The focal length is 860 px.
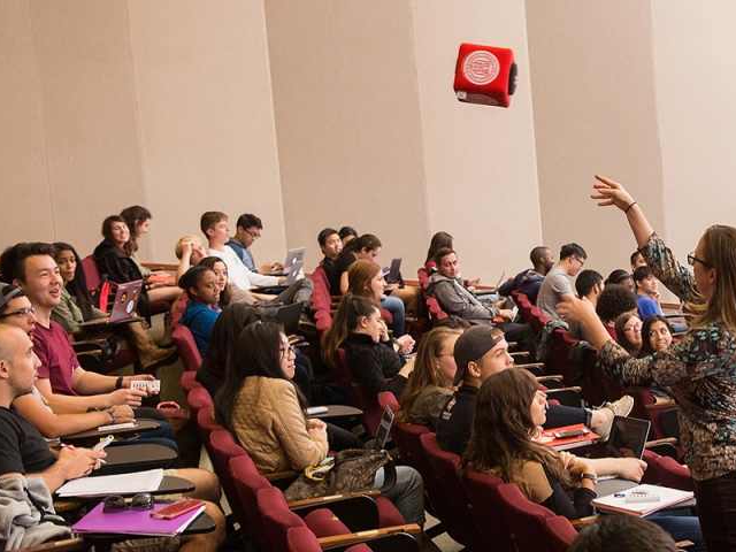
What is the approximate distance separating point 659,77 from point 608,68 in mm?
492

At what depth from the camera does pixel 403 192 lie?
8.03m

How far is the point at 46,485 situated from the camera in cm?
201

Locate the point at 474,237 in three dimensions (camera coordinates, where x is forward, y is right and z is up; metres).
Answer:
(8.23, 1.02, 0.37)

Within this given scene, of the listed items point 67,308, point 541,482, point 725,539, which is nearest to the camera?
point 725,539

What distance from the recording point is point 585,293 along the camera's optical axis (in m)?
4.60

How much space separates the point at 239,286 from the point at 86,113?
3057 mm

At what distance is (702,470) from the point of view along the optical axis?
1719 mm

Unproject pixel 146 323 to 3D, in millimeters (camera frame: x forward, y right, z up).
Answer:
(4524, -1165, -251)

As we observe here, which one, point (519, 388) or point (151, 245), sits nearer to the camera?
point (519, 388)

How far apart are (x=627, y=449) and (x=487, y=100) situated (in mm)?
2582

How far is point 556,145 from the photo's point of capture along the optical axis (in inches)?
339

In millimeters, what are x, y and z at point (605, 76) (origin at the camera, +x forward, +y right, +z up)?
(8491, 2350, 1975)

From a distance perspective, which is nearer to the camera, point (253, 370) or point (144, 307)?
point (253, 370)

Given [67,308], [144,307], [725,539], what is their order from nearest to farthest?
[725,539]
[67,308]
[144,307]

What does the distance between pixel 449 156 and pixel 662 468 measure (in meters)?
6.03

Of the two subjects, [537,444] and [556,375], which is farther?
[556,375]

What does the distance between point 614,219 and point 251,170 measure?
3580 millimetres

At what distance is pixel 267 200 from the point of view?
26.2 ft

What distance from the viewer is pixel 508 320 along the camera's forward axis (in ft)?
17.5

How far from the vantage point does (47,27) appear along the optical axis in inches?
278

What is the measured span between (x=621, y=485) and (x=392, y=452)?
3.81 feet

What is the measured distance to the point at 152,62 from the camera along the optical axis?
7504 millimetres
